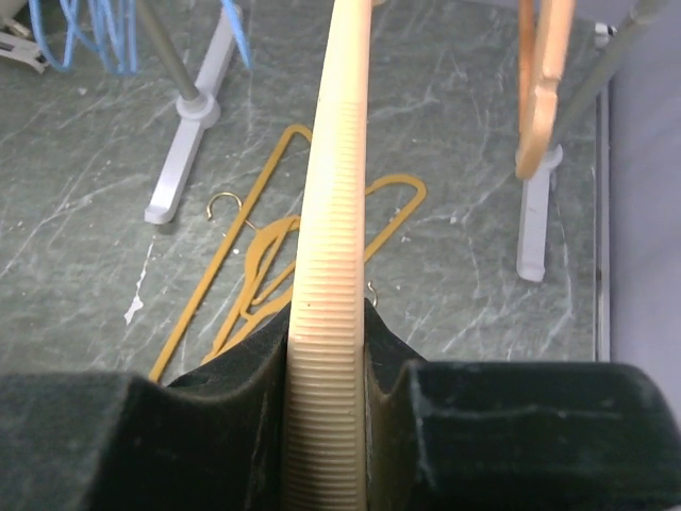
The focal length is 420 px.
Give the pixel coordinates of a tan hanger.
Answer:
(332, 213)

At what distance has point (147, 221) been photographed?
0.58m

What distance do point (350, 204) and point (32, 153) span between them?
69.6 centimetres

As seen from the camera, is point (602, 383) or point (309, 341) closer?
point (602, 383)

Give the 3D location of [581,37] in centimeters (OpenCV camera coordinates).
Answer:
(37.7, -34.7, 66.9)

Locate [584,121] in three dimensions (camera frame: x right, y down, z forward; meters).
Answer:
(0.357, -0.197, 0.626)

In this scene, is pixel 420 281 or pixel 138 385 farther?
pixel 420 281

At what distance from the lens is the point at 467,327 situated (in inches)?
21.27

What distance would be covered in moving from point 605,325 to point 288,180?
0.47m

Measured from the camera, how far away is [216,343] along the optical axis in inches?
20.94

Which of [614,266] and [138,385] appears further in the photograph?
[614,266]

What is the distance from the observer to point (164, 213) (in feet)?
1.83

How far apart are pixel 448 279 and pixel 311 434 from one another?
0.48 metres

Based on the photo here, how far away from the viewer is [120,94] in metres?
0.64

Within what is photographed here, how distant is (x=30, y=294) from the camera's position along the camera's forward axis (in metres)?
0.55

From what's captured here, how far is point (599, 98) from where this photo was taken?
2.150 feet

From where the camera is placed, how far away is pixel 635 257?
558 mm

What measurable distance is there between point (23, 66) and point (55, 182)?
206 millimetres
